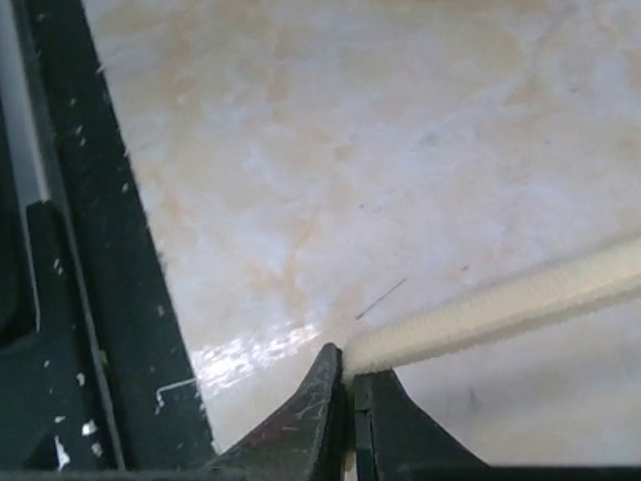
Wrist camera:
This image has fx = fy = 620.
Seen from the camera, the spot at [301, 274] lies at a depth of 19 cm.
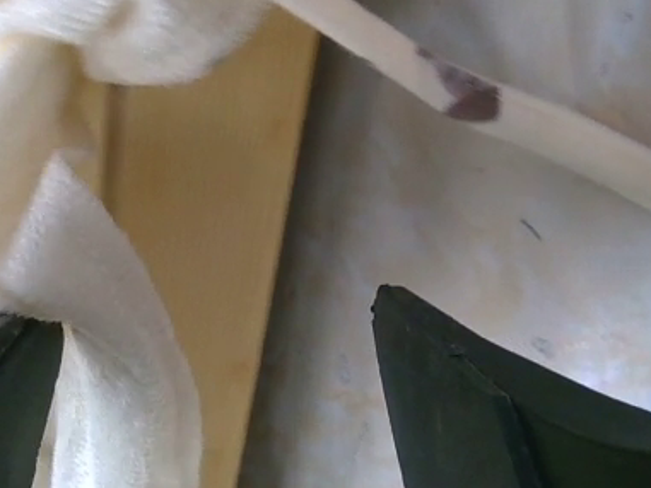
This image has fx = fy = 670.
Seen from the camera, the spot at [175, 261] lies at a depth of 17 cm.
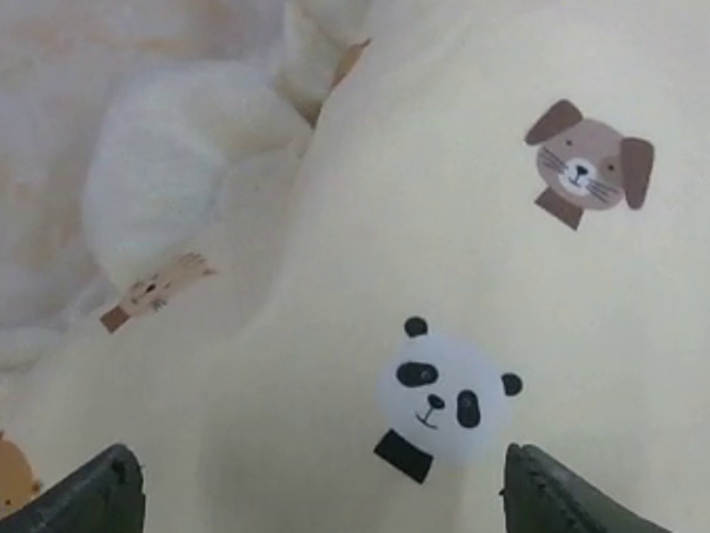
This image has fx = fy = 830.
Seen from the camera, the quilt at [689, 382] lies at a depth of 17 cm.
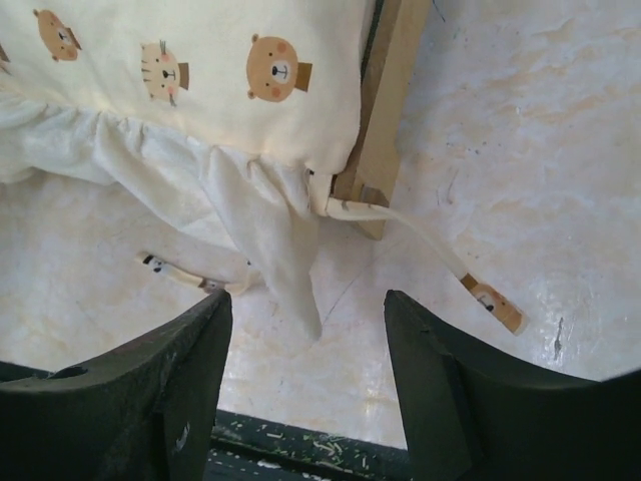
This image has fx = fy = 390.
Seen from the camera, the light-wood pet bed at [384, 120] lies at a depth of 22 cm.
